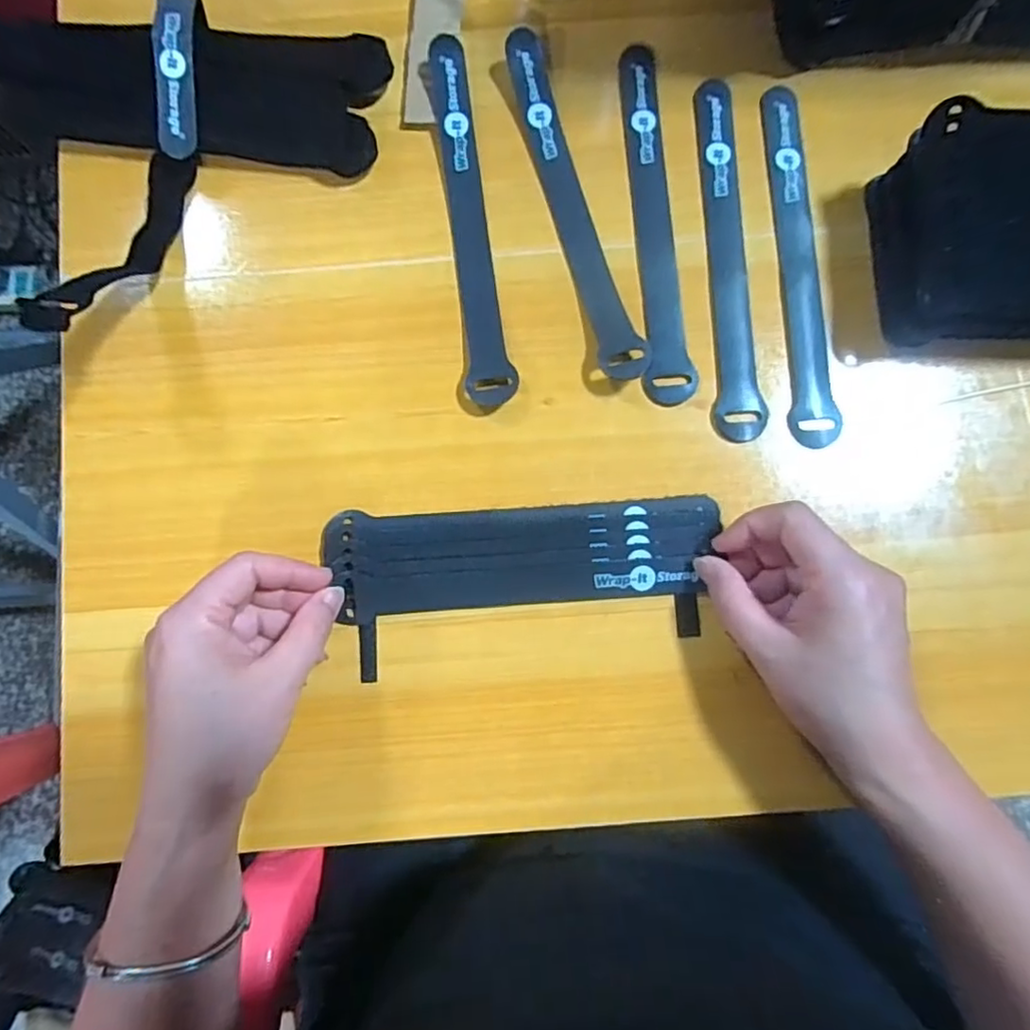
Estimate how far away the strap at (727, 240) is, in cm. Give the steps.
Edge pixels: (720, 80), (741, 444)
True span ≈ 20.1 cm
Apparent span = √((741 − 720)² + (444 − 80)²) = 365 px
Focal length ≈ 620 px
Depth = focal length × true span / apparent span = 620 × 20.1 / 365 = 34.1 cm
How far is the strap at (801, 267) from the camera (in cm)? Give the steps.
Edge pixels: (770, 90), (820, 449)
True span ≈ 19.7 cm
Apparent span = √((820 − 770)² + (449 − 90)²) = 362 px
Depth = focal length × true span / apparent span = 620 × 19.7 / 362 = 33.7 cm
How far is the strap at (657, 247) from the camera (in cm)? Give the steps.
Edge pixels: (626, 49), (673, 406)
True span ≈ 20.1 cm
Apparent span = √((673 − 626)² + (406 − 49)²) = 360 px
Depth = focal length × true span / apparent span = 620 × 20.1 / 360 = 34.6 cm
